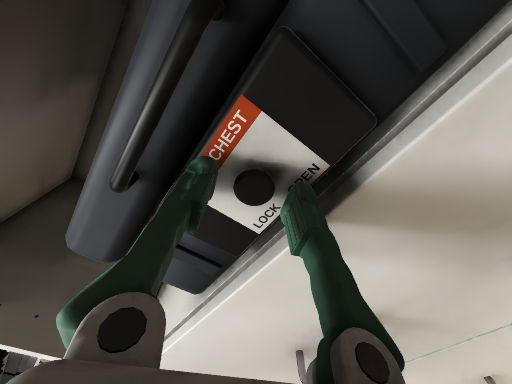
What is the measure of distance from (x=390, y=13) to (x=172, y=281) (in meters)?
0.273

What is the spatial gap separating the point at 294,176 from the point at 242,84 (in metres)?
0.064

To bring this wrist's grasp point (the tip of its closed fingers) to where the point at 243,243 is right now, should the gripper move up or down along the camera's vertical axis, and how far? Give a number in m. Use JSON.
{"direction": "down", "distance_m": 0.043}

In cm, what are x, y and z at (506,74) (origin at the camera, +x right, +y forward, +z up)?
(11.6, 9.8, 5.4)

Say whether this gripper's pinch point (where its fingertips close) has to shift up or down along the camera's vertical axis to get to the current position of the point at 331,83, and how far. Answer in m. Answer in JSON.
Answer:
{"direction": "up", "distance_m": 0.057}

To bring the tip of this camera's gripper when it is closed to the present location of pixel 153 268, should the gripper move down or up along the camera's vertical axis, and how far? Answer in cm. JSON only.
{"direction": "down", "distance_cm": 2.4}

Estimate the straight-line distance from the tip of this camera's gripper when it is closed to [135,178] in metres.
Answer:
0.088

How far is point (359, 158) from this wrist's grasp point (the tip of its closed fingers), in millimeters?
76

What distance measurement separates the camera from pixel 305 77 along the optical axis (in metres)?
0.111

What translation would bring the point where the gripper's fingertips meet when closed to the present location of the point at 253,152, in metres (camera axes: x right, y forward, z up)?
(0.001, -0.003, 0.024)

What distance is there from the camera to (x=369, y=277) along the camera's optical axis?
0.178m

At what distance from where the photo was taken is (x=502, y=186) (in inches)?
5.14

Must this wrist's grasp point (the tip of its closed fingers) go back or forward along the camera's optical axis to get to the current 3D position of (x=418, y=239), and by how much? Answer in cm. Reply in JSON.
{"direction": "forward", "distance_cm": 1.9}

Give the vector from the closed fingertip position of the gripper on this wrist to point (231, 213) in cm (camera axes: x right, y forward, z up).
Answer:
(-1.5, 2.3, -1.7)

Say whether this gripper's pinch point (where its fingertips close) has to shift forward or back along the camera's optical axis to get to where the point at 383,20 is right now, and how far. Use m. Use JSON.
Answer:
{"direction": "back", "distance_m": 0.028}

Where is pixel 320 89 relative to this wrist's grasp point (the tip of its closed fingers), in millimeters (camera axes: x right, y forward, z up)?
(37, -22, 54)

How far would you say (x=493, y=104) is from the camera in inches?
4.15

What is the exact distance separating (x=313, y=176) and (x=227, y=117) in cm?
6.6

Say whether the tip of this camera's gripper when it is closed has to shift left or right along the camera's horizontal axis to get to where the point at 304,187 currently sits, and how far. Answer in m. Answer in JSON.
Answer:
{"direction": "right", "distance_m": 0.032}

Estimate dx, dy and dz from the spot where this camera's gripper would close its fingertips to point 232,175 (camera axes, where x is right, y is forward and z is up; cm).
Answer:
(-1.3, 0.6, 1.0)
